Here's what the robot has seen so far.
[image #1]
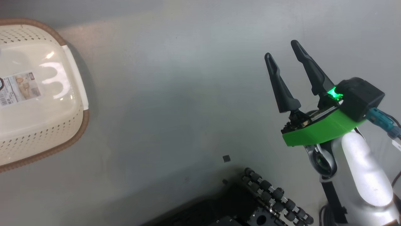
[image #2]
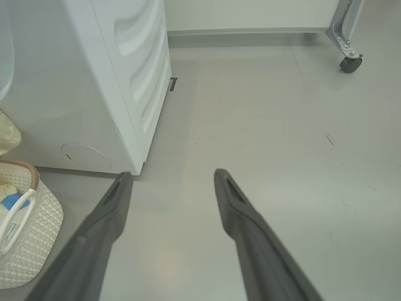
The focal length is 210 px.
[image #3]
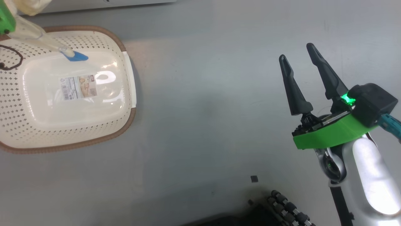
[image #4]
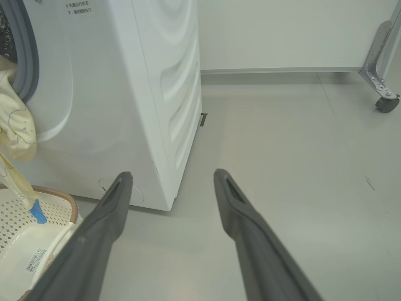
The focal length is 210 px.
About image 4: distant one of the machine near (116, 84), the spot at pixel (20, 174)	The spot at pixel (20, 174)
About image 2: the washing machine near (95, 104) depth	299 mm
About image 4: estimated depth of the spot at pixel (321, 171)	580 mm
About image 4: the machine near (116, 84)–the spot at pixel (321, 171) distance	551 mm
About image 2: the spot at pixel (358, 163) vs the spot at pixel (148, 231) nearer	The spot at pixel (148, 231)
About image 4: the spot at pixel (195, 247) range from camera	449 mm
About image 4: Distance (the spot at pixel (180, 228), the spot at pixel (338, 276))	314 mm
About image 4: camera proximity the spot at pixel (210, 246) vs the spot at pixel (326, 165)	The spot at pixel (210, 246)
